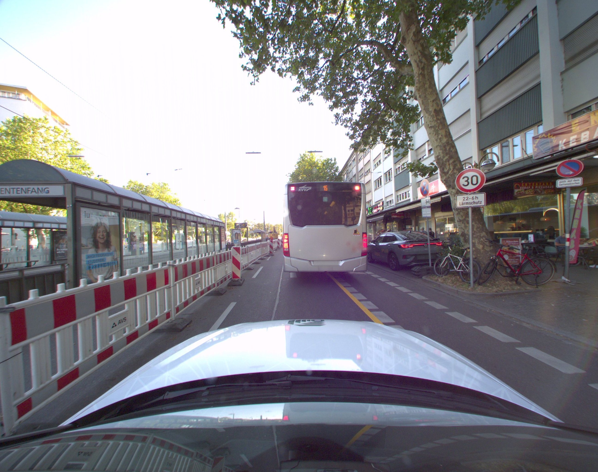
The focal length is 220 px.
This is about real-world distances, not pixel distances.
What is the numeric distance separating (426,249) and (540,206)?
12.8 metres

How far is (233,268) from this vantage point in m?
7.28

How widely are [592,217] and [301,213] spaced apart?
10.8 m

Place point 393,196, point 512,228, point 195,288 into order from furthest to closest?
point 393,196
point 512,228
point 195,288

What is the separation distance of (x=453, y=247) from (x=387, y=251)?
10.3ft

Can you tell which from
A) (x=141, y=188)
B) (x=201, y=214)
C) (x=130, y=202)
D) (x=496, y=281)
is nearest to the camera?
(x=496, y=281)

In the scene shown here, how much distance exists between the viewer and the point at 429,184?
24.4ft

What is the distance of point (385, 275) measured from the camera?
27.3 feet

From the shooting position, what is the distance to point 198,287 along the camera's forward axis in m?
4.90

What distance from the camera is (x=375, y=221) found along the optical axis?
92.3 feet

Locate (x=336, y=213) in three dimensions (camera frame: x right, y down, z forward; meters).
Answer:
(0.97, -0.60, 6.60)

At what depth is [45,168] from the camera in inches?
187

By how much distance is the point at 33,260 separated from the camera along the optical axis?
1295 cm

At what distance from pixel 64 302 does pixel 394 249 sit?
9.63m

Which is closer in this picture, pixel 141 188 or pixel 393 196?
pixel 393 196

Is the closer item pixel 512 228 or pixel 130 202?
pixel 130 202

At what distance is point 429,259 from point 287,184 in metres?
5.50

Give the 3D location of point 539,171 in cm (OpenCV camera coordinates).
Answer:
(795, -211, 753)

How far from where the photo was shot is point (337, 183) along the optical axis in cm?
669

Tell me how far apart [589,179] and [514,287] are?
637 centimetres

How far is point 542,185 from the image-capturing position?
8609mm

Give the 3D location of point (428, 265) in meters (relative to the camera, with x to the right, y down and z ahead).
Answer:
(4.42, 1.07, 7.92)

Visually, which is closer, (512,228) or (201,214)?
(201,214)
